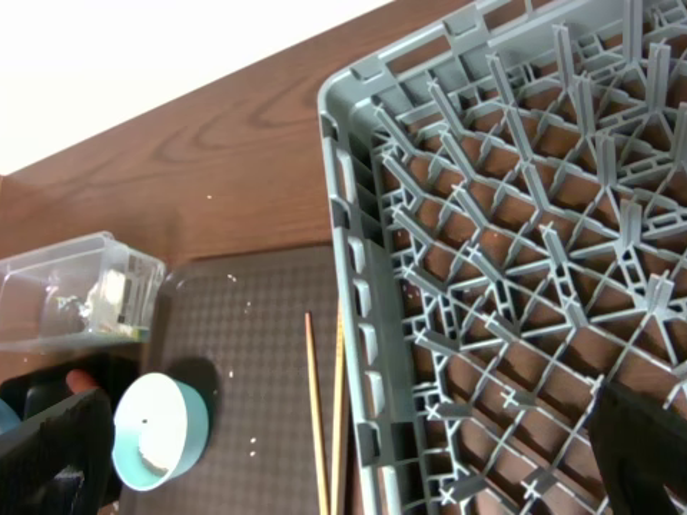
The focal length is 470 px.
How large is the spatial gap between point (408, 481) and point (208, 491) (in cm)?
25.4

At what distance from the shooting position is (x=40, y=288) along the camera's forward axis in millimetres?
779

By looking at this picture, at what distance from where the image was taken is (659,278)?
27.9cm

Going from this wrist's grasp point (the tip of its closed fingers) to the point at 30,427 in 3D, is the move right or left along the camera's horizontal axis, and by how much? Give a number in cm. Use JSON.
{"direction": "left", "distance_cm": 5.3}

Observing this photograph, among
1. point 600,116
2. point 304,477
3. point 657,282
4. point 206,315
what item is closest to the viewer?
point 657,282

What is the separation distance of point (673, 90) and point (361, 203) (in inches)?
11.02

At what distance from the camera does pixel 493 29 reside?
0.415 meters

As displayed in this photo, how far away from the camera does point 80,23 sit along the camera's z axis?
639mm

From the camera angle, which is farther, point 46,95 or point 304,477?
point 46,95

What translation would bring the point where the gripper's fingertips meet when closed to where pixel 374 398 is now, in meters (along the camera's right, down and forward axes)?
(0.022, 0.074, 0.263)

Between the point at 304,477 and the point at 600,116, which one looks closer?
the point at 600,116

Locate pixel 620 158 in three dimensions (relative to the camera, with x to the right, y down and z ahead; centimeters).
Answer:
(22.9, -8.2, 37.4)

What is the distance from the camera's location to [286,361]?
1.641ft

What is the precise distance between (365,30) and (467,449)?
1.646ft

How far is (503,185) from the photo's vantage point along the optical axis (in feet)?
1.365

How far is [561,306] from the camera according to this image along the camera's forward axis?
369 mm

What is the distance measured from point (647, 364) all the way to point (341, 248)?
0.807 feet

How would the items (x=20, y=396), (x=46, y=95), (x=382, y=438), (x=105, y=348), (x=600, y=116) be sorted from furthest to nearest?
(x=46, y=95) → (x=20, y=396) → (x=105, y=348) → (x=600, y=116) → (x=382, y=438)

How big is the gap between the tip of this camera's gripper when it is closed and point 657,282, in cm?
27.4

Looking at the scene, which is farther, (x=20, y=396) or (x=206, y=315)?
(x=20, y=396)

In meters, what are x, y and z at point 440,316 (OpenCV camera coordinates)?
(0.088, 0.054, 0.420)

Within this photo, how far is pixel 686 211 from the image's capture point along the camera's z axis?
338 mm

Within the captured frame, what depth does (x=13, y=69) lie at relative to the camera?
2.378 ft

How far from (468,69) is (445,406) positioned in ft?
1.046

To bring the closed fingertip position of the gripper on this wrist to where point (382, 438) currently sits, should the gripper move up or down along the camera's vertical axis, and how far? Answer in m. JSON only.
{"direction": "down", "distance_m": 0.102}

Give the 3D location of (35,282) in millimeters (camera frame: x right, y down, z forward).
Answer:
(-508, 41, 772)

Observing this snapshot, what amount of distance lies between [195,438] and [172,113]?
1.691ft
